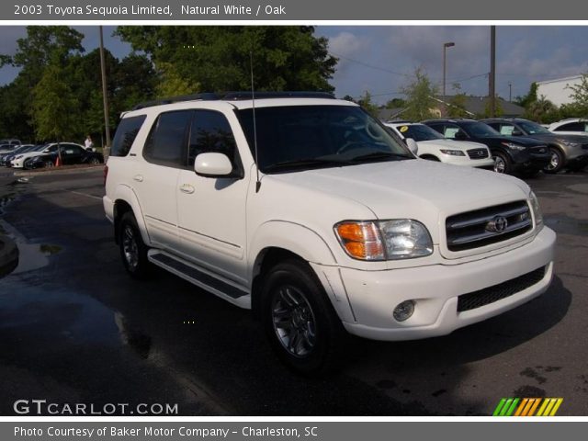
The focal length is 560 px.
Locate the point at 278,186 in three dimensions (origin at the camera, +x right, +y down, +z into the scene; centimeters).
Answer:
(-11, -24, 400)

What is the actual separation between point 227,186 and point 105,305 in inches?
85.0

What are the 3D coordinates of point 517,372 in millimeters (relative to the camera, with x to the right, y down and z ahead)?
(1508, 1025, 3799)

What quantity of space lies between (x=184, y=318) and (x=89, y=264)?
9.49ft

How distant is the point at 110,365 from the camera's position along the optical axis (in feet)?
13.9

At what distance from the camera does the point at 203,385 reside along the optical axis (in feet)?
12.6

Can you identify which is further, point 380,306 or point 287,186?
point 287,186

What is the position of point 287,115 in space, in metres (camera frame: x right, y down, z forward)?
(-0.06, -0.89, 4.75)

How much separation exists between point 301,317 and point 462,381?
114 centimetres

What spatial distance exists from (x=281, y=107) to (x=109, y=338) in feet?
8.07

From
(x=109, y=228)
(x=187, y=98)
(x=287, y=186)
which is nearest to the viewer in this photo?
(x=287, y=186)

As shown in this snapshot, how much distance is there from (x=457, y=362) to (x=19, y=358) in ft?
10.9

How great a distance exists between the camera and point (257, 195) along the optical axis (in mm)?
4133

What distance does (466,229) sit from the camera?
3615 mm

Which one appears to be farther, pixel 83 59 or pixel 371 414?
pixel 83 59

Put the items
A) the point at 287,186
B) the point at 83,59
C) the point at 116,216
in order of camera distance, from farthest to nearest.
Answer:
the point at 83,59 → the point at 116,216 → the point at 287,186

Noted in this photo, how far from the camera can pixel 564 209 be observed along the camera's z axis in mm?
10234

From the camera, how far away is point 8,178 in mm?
25562

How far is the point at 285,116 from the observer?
4738 mm

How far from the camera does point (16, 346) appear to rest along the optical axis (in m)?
4.67

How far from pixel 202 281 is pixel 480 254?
2.29m

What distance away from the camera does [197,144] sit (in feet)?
16.6
